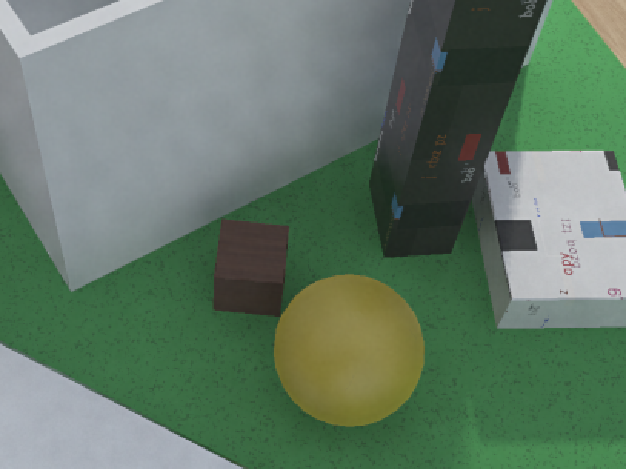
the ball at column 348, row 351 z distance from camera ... 42.3 centimetres
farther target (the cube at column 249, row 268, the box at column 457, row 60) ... The cube
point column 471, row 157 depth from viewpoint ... 45.6 centimetres
